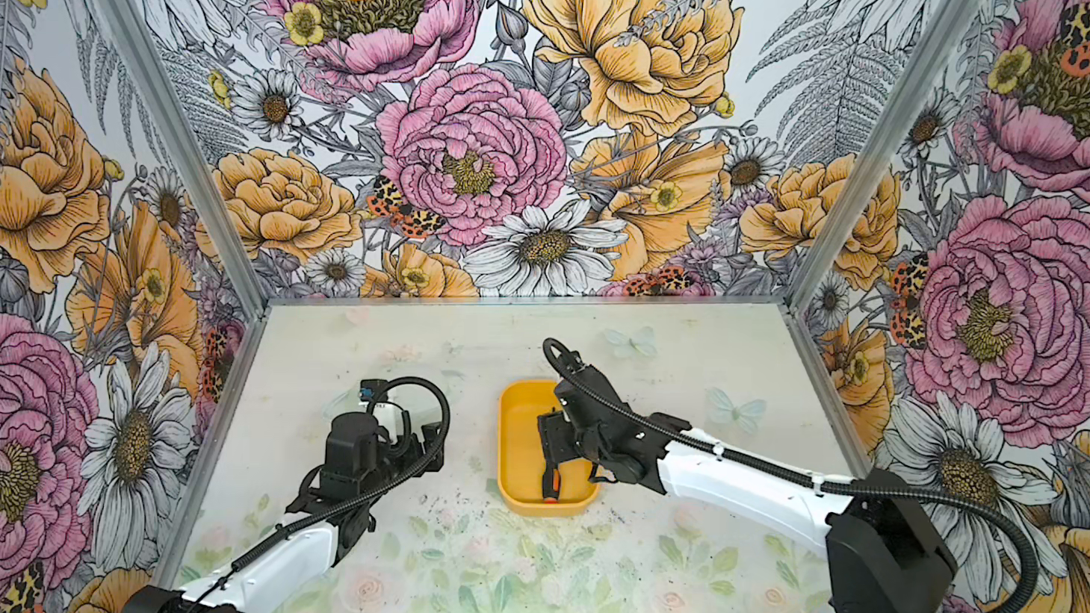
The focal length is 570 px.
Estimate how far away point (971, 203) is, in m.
0.82
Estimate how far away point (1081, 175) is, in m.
0.67
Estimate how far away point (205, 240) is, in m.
1.08
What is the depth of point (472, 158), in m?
1.02
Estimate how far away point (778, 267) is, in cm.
122.6
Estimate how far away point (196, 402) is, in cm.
104.4
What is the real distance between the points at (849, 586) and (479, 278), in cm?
91.4
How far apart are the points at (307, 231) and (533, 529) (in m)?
0.73
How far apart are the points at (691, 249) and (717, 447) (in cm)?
70.2
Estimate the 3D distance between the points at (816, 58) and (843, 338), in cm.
52.2
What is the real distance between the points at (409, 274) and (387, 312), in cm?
9.6
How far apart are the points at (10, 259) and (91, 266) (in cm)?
12.7
